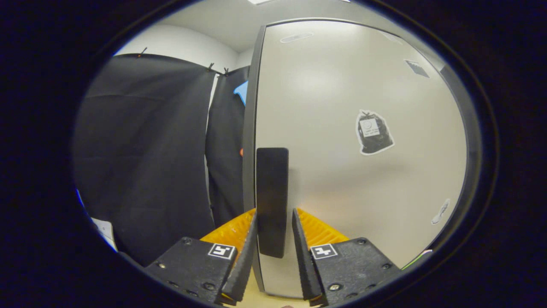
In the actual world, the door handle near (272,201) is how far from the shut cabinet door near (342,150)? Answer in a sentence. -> Measured in 3D, the distance from the door handle near (272,201) to the shut cabinet door near (342,150) is 8.9 cm.
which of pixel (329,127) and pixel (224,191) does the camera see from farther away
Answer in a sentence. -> In terms of distance to the camera, between pixel (329,127) and pixel (224,191) the larger belongs to pixel (224,191).
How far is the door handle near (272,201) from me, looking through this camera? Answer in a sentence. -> The door handle near (272,201) has a depth from the camera of 11.8 cm.
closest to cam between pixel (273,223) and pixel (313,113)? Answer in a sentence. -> Comparing pixel (273,223) and pixel (313,113), the smaller distance from the camera belongs to pixel (273,223).
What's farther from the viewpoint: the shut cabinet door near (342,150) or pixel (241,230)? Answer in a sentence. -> As for the shut cabinet door near (342,150) and pixel (241,230), the farther away is the shut cabinet door near (342,150).
